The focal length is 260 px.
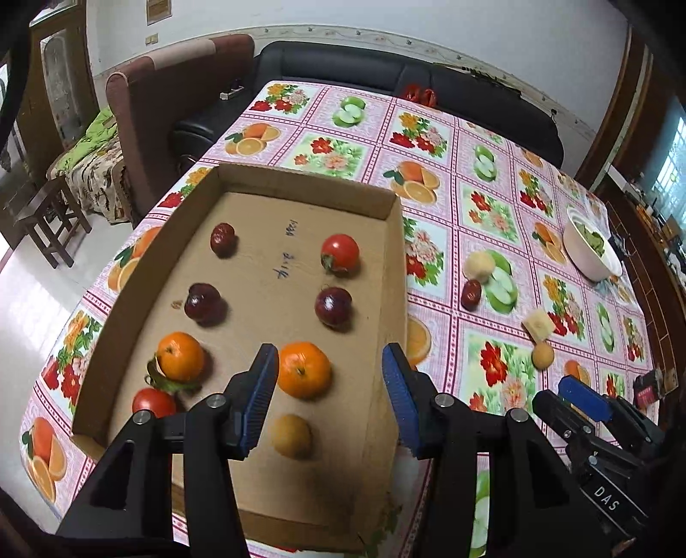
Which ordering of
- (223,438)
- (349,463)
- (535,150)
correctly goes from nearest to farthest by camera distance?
(223,438)
(349,463)
(535,150)

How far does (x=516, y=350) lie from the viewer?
0.681 feet

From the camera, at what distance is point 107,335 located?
5.54 inches

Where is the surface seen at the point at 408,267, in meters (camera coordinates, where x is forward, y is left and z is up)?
(0.250, -0.077, 0.014)

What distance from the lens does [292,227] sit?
257mm

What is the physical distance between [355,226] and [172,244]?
0.600ft

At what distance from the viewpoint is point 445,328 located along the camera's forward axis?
0.712ft

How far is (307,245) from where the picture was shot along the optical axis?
0.245m

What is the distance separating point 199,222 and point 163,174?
3.924 feet

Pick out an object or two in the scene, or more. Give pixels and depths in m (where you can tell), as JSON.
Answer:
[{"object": "tan round fruit", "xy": [293, 434], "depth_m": 0.135}, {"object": "red date", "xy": [223, 238], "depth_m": 0.219}, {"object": "black sofa", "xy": [386, 81], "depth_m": 1.043}, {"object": "shallow cardboard box", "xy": [388, 206], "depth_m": 0.266}, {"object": "stool", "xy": [46, 214]}, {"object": "dark plum", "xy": [333, 305], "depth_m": 0.188}]

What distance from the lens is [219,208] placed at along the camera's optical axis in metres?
0.264

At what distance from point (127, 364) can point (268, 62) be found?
159.7cm

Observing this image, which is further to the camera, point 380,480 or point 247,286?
point 247,286

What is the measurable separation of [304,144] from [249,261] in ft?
0.716

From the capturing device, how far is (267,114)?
1.206ft

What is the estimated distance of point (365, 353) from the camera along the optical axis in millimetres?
193

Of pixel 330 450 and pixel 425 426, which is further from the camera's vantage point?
pixel 330 450

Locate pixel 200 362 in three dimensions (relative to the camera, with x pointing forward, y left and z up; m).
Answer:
(0.156, 0.087, -0.055)
